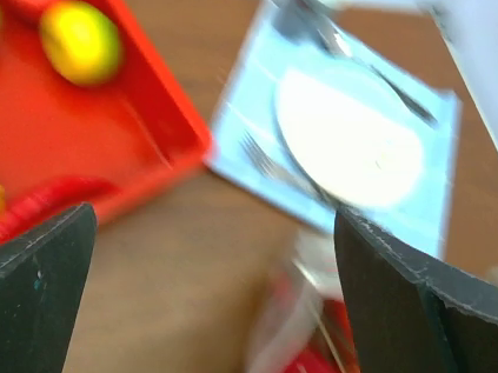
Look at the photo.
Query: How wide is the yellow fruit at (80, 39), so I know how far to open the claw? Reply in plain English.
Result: I'd put it at 8.3 cm.
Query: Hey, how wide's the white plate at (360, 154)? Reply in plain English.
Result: About 21.3 cm across.
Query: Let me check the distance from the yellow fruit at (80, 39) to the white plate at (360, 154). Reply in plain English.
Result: Around 34.7 cm.
